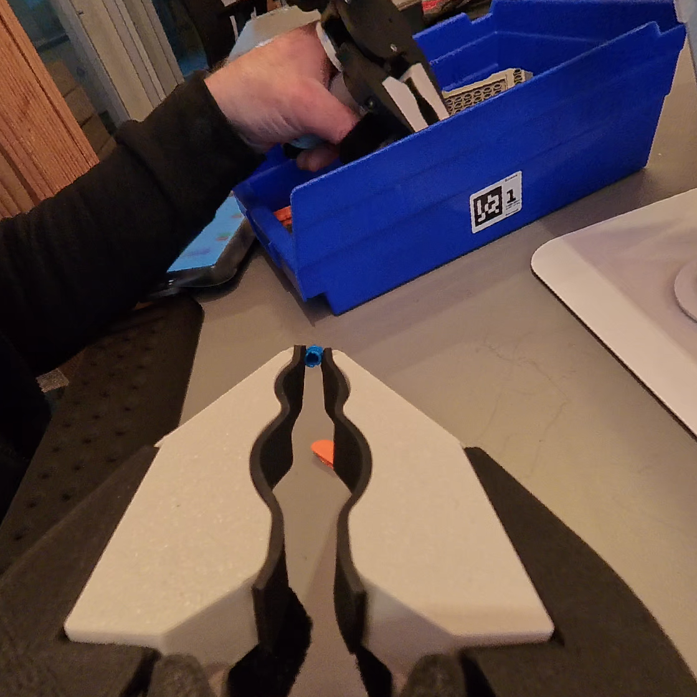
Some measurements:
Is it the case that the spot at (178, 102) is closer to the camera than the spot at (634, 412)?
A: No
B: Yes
A
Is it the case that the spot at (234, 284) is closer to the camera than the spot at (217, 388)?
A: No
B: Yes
A
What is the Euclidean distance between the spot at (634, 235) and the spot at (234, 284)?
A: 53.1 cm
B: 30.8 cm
B
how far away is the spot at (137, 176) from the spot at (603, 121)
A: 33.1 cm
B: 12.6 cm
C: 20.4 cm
A
